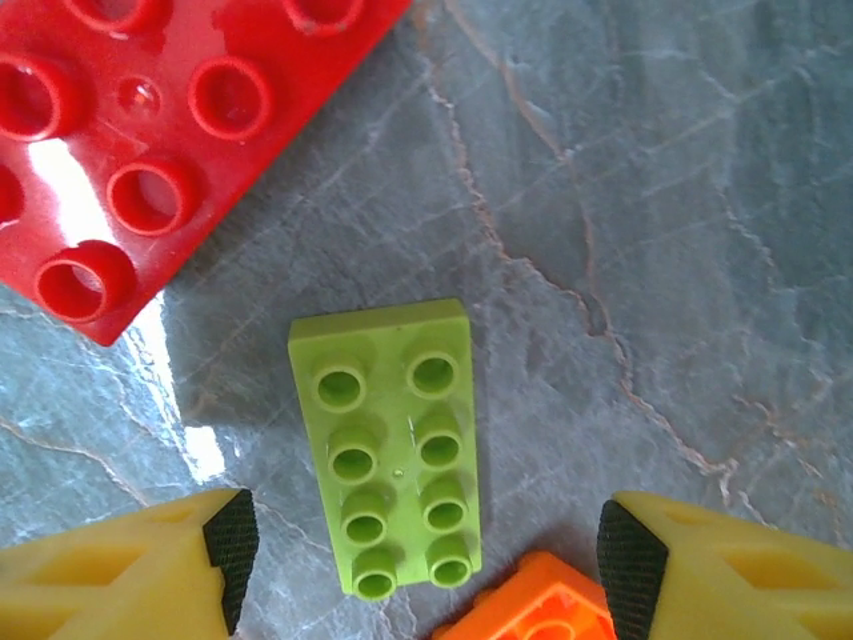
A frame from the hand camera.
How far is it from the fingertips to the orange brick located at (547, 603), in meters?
Approximately 0.052 m
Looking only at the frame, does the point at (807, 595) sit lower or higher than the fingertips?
Lower
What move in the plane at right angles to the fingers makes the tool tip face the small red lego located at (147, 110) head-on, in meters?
Left 0.035 m / up 0.068 m
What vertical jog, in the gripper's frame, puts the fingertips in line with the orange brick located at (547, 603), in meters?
Down 0.041 m
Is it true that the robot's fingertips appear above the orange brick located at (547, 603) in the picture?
Yes
